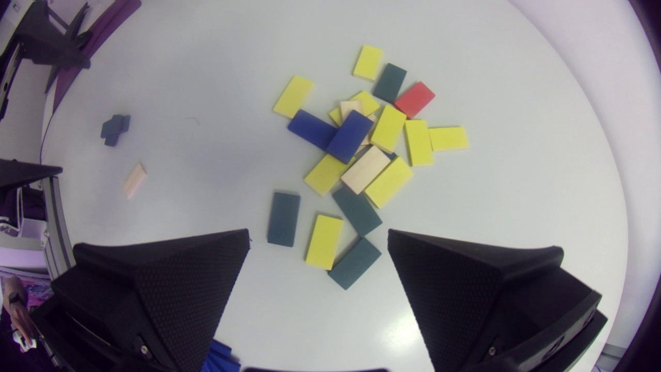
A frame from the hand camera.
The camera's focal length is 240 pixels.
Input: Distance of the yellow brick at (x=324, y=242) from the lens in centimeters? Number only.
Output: 18.1
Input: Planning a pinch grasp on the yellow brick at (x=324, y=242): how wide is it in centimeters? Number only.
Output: 2.1
